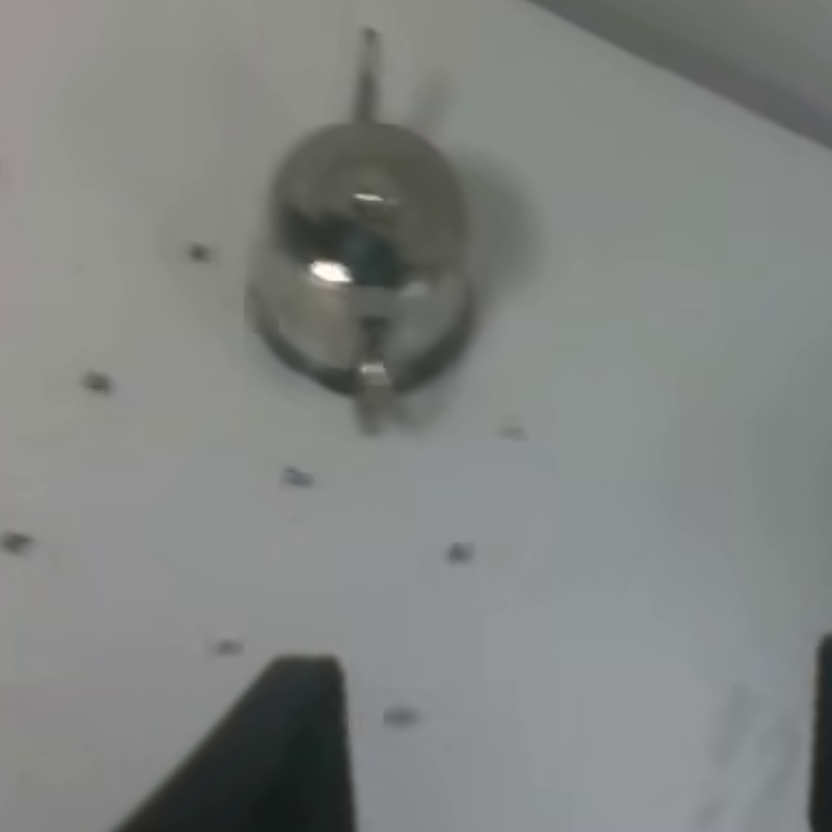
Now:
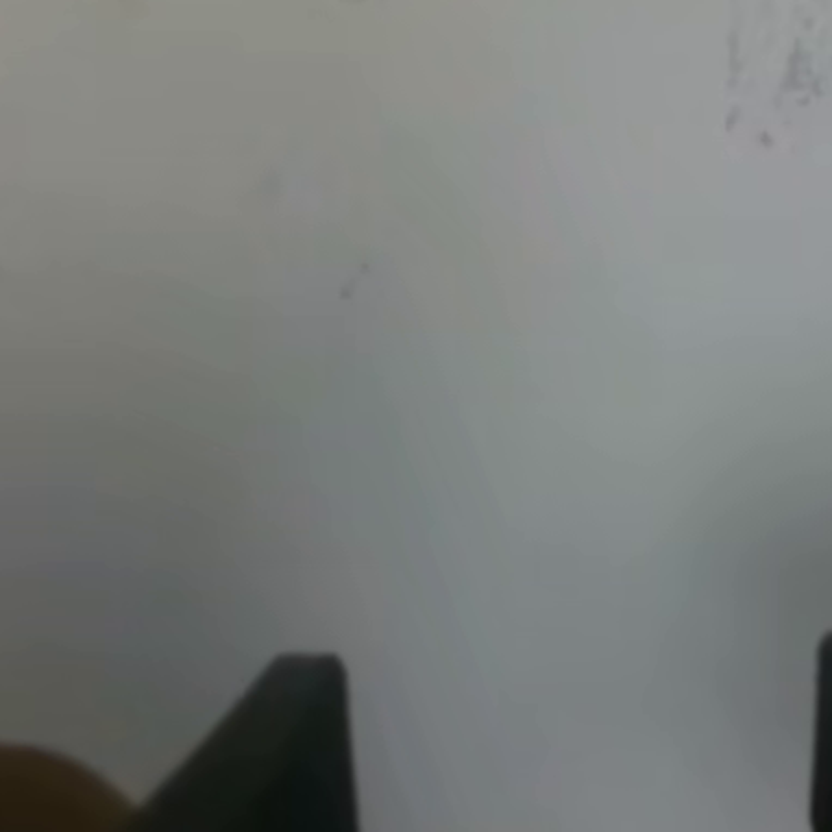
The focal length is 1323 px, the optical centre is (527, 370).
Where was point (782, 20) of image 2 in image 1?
out of view
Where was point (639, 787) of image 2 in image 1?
out of view
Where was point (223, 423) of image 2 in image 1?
out of view
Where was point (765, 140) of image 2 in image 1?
out of view
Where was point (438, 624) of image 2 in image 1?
out of view
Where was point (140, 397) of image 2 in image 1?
out of view
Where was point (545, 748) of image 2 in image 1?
out of view
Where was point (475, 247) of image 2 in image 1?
out of view
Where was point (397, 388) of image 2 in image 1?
out of view
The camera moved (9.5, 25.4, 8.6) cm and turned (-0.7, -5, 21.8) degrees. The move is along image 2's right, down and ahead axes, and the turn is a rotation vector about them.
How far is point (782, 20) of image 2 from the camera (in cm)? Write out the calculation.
Match in image 1: out of view, so can't triangulate
Depth by eye ≈ 40.3 cm
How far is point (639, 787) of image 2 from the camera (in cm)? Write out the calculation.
Match in image 1: out of view, so can't triangulate
Depth by eye ≈ 31.8 cm
